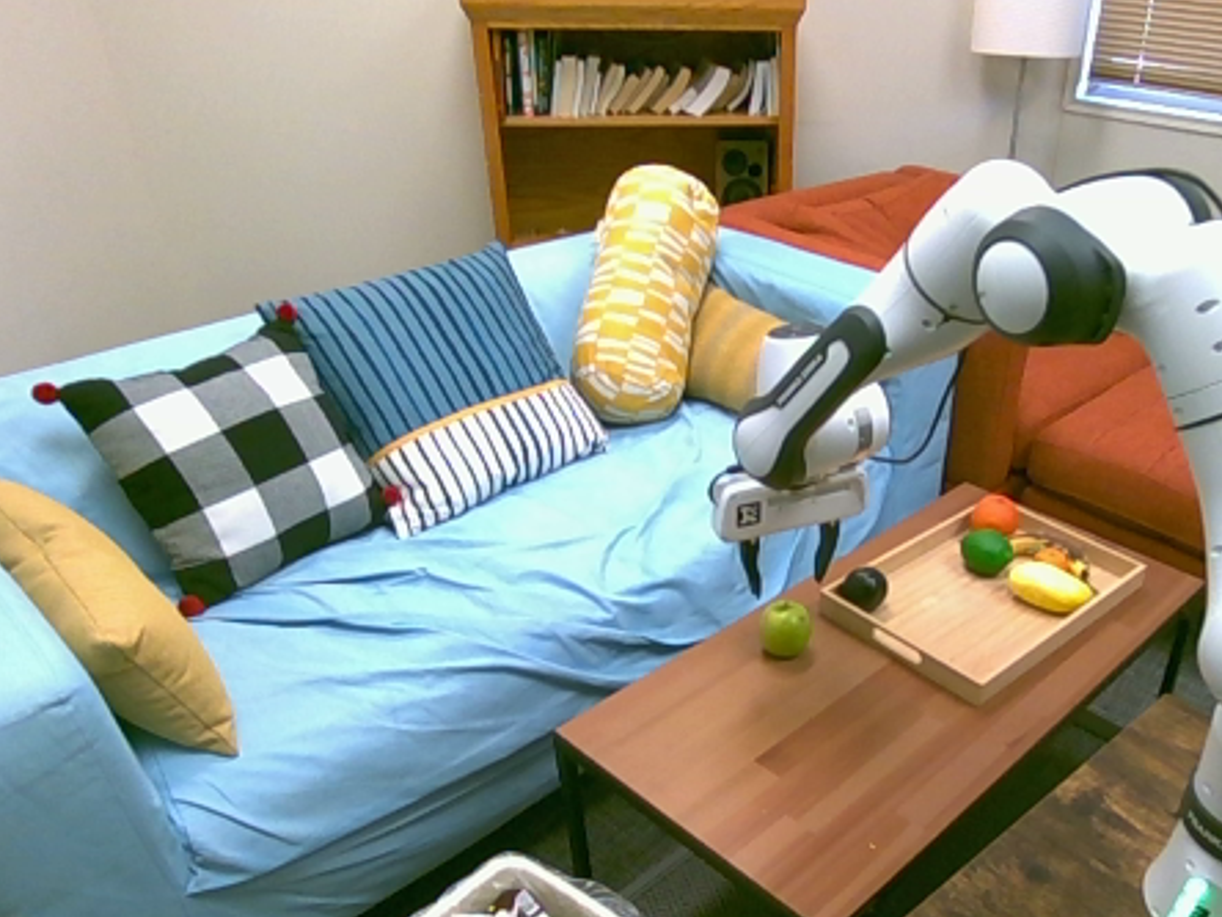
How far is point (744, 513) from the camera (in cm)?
131.0
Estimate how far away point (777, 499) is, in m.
1.321
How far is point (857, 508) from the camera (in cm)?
137.3
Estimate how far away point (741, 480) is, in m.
1.299
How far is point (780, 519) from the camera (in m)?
1.335
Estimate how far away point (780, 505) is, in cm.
132.4
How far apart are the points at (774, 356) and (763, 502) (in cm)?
18.7
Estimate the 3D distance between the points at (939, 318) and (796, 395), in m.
0.170
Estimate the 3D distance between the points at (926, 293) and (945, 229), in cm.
5.9
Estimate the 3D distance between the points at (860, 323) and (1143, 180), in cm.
26.6
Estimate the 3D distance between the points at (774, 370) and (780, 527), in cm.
21.0
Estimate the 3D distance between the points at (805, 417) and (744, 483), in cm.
23.4
